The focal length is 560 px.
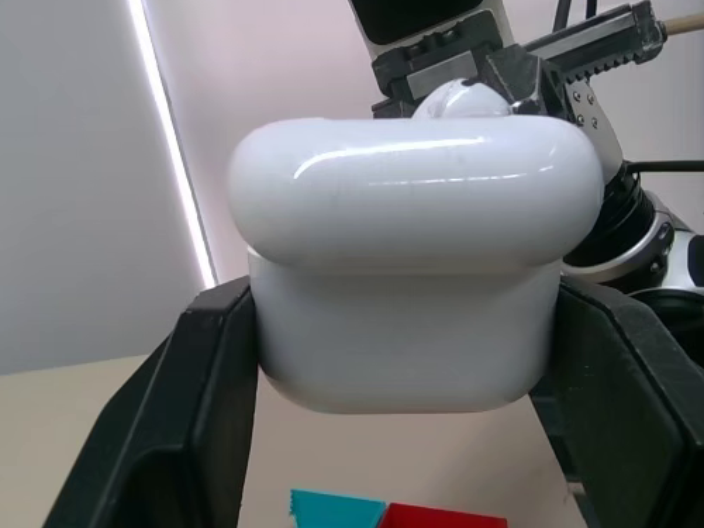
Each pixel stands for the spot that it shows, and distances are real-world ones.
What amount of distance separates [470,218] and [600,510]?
4.3 centimetres

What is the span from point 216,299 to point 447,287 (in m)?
0.036

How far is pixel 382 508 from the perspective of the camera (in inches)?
12.10

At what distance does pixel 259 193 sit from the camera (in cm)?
7.3

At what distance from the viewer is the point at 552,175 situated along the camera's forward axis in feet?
0.232

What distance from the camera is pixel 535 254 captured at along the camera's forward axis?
2.92 inches

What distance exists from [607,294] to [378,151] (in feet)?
0.145

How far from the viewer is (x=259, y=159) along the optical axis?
0.241 ft

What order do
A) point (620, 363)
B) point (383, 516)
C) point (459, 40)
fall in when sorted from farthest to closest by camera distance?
point (383, 516)
point (459, 40)
point (620, 363)

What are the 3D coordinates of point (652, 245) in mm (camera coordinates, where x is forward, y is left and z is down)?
(295, -160, -10)

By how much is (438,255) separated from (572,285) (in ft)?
0.103

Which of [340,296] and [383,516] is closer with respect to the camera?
[340,296]

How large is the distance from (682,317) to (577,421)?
262mm

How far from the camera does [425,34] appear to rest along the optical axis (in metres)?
0.169

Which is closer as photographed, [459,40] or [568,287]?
[568,287]

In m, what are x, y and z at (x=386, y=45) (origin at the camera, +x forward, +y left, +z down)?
(0.173, -0.011, -0.068)

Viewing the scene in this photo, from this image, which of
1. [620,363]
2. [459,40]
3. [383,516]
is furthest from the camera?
[383,516]

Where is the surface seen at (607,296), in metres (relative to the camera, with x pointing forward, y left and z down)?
(0.086, -0.040, 0.005)

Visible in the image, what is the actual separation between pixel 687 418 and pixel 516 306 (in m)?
0.029

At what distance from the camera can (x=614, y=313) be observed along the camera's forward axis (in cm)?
7.9

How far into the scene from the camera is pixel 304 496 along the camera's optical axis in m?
0.330

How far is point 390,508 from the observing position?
30.5 centimetres

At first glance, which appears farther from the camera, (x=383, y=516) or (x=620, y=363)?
(x=383, y=516)
